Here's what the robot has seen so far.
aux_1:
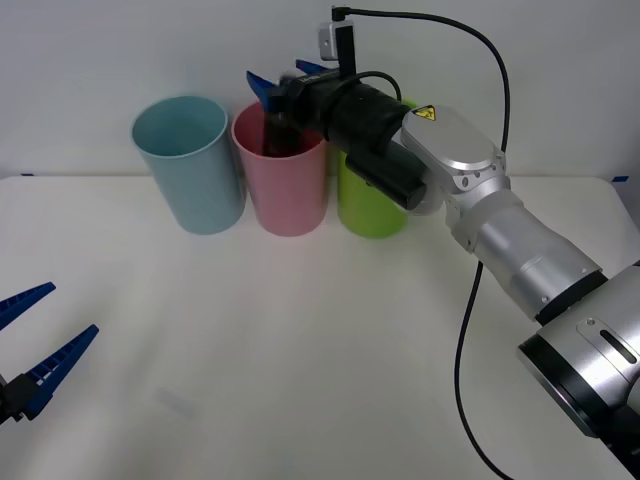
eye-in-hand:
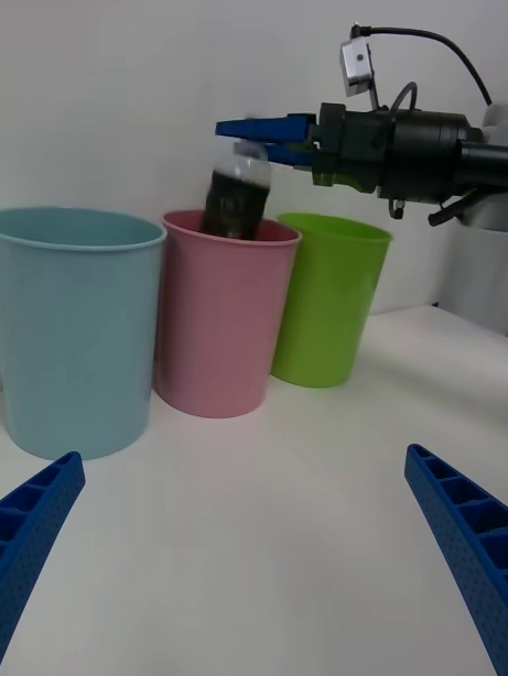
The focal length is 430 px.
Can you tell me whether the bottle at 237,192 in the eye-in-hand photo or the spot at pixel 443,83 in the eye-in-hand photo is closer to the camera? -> Looks like the bottle at 237,192 in the eye-in-hand photo.
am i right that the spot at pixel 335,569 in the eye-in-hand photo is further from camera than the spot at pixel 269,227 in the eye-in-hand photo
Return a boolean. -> False
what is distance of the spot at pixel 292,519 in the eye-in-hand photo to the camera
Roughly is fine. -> About 37 cm from the camera.
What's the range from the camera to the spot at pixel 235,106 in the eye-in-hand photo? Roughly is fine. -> Close to 54 cm.
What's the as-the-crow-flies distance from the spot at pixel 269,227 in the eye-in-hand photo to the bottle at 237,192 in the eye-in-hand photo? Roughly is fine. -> Best guess: 9 cm.
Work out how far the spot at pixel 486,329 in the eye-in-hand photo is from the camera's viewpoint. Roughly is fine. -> The camera is 93 cm from the spot at pixel 486,329 in the eye-in-hand photo.
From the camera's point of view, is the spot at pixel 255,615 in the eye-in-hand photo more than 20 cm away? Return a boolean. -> True
